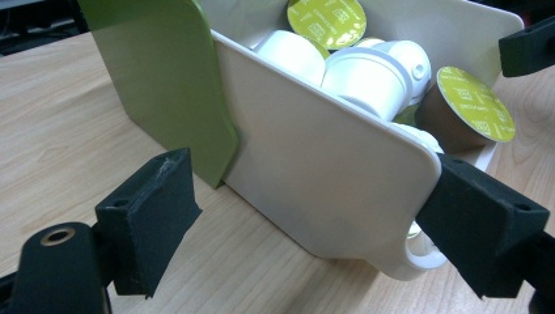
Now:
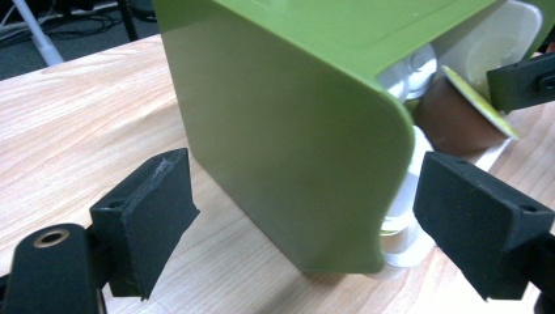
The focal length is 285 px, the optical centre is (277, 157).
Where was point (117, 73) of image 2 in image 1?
[61, 61]
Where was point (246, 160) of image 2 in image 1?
[153, 94]
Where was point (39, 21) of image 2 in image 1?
out of view
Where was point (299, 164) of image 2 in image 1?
[174, 76]
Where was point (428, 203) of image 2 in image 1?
on the gripper
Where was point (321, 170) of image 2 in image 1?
[184, 73]
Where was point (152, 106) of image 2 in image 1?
[94, 84]
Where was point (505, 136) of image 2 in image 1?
moved
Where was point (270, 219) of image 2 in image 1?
[182, 145]
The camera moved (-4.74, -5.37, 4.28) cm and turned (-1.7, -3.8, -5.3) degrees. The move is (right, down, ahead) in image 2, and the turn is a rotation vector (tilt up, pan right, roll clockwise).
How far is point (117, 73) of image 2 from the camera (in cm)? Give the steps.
Same point in image 1: (61, 61)
Lens distortion: small
With the camera's turn undone = (61, 61) rotated by (1.7, 3.8, 5.3) degrees = (97, 38)
Shift in y = 38 - 73 = -35 px
Pixels from centre = 38 - 157 = -119 px
Depth = (focal length * move down - pixels from centre * move ahead) / shift = (285 * (-5.37) - (-119) * 4.28) / (-35) = (-1530.45 - (-509.32)) / (-35) = -1021.13 / (-35) = 29.2 cm
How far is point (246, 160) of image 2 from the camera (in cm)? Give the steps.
Same point in image 1: (153, 94)
Lens distortion: small
With the camera's turn undone = (153, 94) rotated by (1.7, 3.8, 5.3) degrees = (181, 77)
Shift in y = 77 - 160 = -83 px
Pixels from centre = 77 - 157 = -80 px
Depth = (focal length * move down - pixels from centre * move ahead) / shift = (285 * (-5.37) - (-80) * 4.28) / (-83) = (-1530.45 - (-342.4)) / (-83) = -1188.05 / (-83) = 14.3 cm
